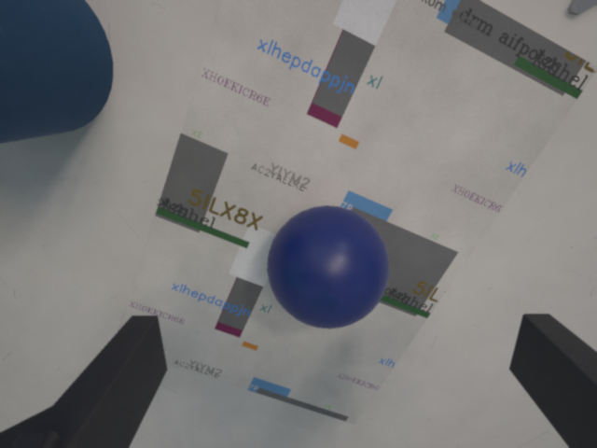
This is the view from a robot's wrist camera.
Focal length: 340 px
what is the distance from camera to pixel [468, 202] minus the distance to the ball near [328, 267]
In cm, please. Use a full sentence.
The additional distance from the camera to pixel [468, 202], beyond the ball near [328, 267], is 4.8 cm.
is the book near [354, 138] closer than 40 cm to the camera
Yes.
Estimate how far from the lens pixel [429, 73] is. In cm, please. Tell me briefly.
Judging by eye, pixel [429, 73] is 15.9 cm from the camera.
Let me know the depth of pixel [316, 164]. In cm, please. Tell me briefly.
The z-distance from the camera to pixel [316, 164] is 17.3 cm.
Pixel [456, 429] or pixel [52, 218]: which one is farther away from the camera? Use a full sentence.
Measured from the camera, the farther of pixel [456, 429] and pixel [52, 218] is pixel [456, 429].
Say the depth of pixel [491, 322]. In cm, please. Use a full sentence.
Seen from the camera, pixel [491, 322] lies at a depth of 22.8 cm.
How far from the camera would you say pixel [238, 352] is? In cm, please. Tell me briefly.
Judging by eye, pixel [238, 352] is 21.5 cm from the camera.
